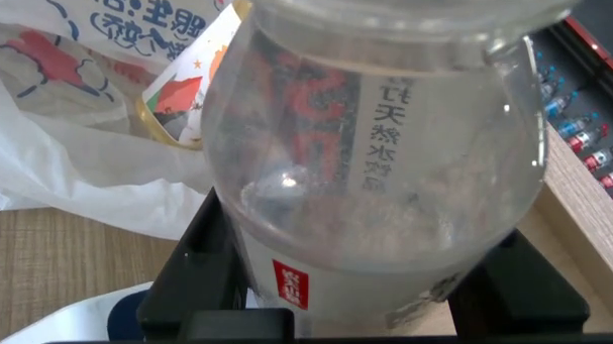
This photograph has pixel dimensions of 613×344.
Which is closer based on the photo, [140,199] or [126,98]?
[140,199]

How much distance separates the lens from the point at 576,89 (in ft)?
4.96

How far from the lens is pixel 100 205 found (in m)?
0.15

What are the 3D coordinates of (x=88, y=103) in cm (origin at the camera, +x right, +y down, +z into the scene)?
(-16.1, -5.1, 23.9)

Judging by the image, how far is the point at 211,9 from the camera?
325 millimetres

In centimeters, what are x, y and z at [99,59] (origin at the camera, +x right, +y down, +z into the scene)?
(-16.5, -9.0, 25.8)

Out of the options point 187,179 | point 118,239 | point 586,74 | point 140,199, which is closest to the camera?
point 140,199

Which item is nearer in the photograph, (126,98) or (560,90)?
(126,98)

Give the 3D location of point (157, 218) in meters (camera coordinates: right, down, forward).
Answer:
(-0.079, 0.024, 0.172)

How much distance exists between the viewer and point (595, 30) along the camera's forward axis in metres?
1.55

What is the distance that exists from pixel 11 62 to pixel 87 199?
0.449 feet

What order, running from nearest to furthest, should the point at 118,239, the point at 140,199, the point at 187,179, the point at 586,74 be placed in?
1. the point at 140,199
2. the point at 118,239
3. the point at 187,179
4. the point at 586,74

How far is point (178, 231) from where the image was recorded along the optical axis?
182mm

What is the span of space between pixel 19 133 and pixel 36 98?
0.10m

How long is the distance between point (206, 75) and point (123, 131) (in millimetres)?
78

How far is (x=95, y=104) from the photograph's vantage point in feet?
0.80

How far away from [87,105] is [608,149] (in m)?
1.88

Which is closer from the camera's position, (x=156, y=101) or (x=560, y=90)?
(x=156, y=101)

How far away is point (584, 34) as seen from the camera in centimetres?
149.2

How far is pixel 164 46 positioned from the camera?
1.003 ft

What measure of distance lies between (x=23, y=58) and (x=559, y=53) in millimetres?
2024

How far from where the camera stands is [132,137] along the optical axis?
251mm

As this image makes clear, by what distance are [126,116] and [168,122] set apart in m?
0.03
